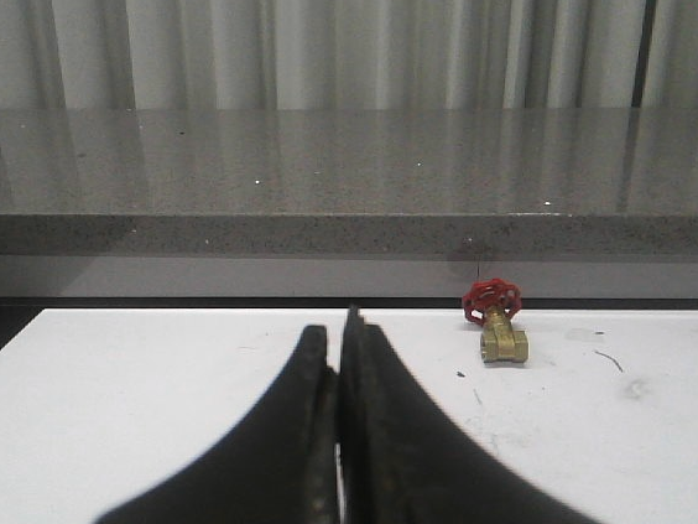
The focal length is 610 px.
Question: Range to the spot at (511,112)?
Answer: Close to 1097 mm.

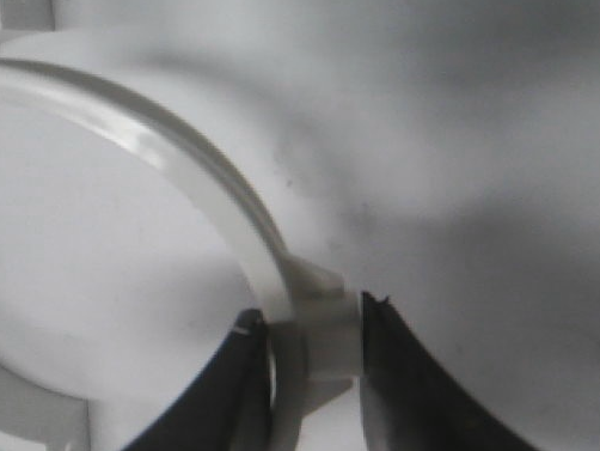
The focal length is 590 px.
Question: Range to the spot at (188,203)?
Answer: Close to 169 mm.

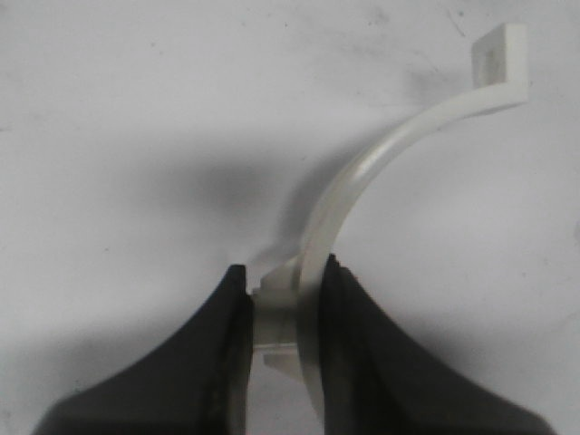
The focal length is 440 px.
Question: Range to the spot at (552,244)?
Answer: Close to 173 mm.

